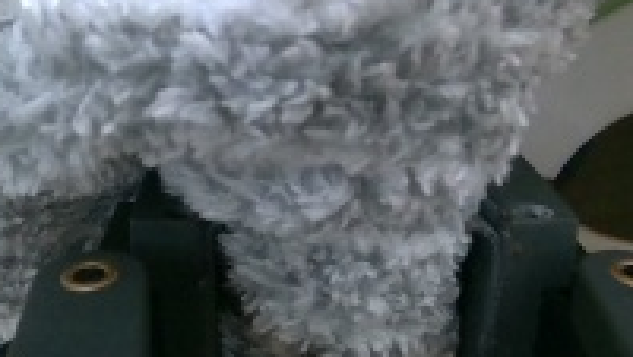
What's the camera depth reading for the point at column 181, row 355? 78 mm
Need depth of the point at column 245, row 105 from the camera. 70 mm
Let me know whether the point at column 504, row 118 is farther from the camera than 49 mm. Yep
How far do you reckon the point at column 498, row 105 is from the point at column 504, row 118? 2 mm
